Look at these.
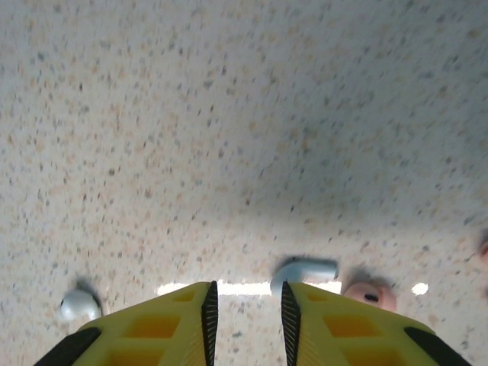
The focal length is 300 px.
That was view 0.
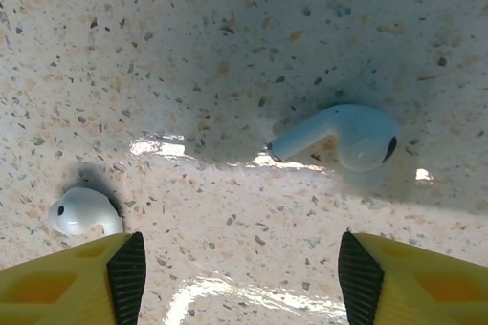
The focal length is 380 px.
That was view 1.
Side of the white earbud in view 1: right.
